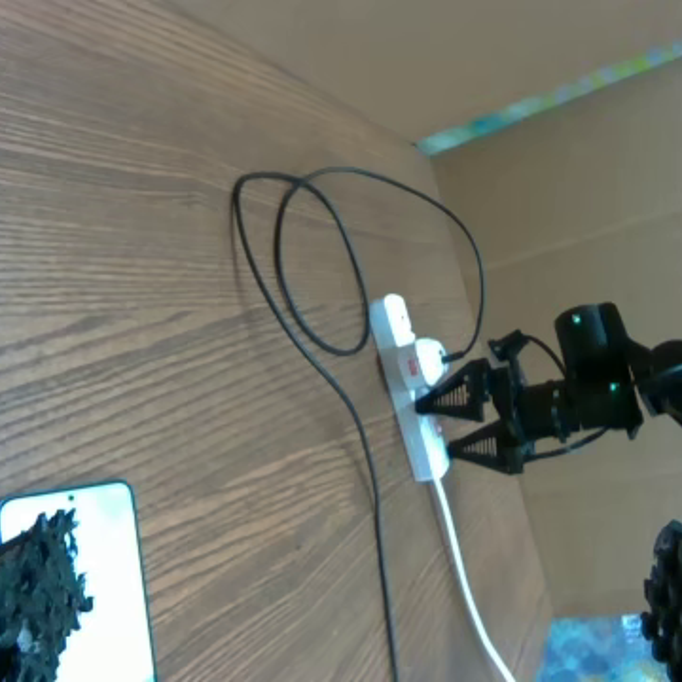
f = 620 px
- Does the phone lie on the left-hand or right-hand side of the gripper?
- Left
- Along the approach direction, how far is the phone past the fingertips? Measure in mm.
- 130 mm
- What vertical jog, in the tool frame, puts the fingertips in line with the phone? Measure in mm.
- Down by 191 mm
